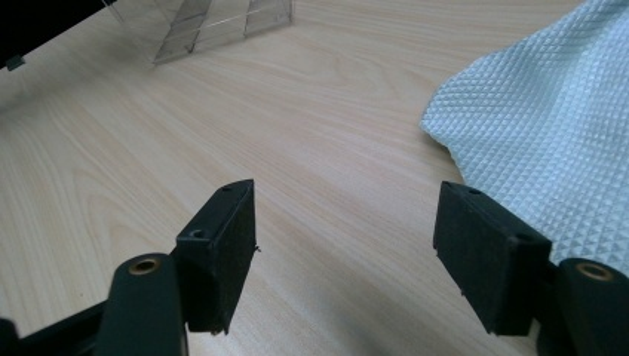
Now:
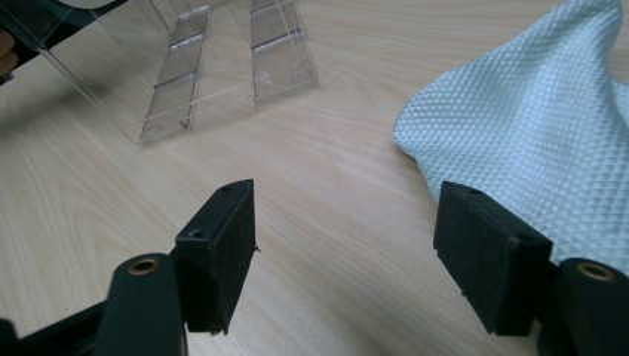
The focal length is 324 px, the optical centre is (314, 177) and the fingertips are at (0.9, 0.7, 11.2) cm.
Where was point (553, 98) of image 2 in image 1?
[597, 86]
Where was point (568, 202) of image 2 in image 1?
[624, 195]
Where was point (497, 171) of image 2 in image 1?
[536, 162]
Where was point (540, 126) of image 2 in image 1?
[583, 116]
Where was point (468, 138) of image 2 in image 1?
[502, 128]
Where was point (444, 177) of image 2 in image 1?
[478, 167]
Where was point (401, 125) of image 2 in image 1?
[430, 113]
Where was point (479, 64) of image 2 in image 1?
[517, 49]
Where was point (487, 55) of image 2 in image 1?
[525, 40]
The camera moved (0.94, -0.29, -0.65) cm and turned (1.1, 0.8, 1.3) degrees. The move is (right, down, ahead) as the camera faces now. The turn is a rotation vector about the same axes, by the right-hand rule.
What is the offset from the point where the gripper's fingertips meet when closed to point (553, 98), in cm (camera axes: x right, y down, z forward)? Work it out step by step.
Match in image 1: (597, 86)
Lens distortion: small
With the camera's turn undone = (597, 86) rotated by (-1.1, -0.8, -1.3) degrees = (586, 87)
Disparity in x = 586 - 553 = 33 px
Pixels from centre = 586 - 314 = 272 px
Depth = (focal length * move right - pixels from centre * move ahead) / disparity = (324 * 0.94 - 272 * (-0.65)) / 33 = (304.56 - (-176.8)) / 33 = 481.36 / 33 = 14.6 cm
Right of the camera = (x - centre x) * depth / focal length = (553 - 314) * 14.6 / 324 = 10.8 cm
Down from the camera = (y - centre y) * depth / focal length = (98 - 177) * 14.6 / 324 = -3.6 cm
From the fingertips = (right, down, depth) - fingertips = (10.8, -3.6, 14.6) - (0.9, 0.7, 11.2) = (9.9, -4.3, 3.4) cm
Between the fingers? no
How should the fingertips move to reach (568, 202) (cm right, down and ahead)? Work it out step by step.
Match in image 1: (624, 195)
Lens distortion: small
With the camera's turn undone = (624, 195) rotated by (-1.1, -0.8, -1.3) degrees = (616, 194)
Disparity in x = 616 - 568 = 48 px
Pixels from centre = 616 - 314 = 302 px
Depth = (focal length * move right - pixels from centre * move ahead) / disparity = (324 * 0.94 - 302 * (-0.65)) / 48 = (304.56 - (-196.3)) / 48 = 500.86 / 48 = 10.4 cm
Right of the camera = (x - centre x) * depth / focal length = (568 - 314) * 10.4 / 324 = 8.2 cm
Down from the camera = (y - centre y) * depth / focal length = (202 - 177) * 10.4 / 324 = 0.8 cm
From the fingertips = (right, down, depth) - fingertips = (8.2, 0.8, 10.4) - (0.9, 0.7, 11.2) = (7.3, 0.1, -0.8) cm
Between the fingers? no
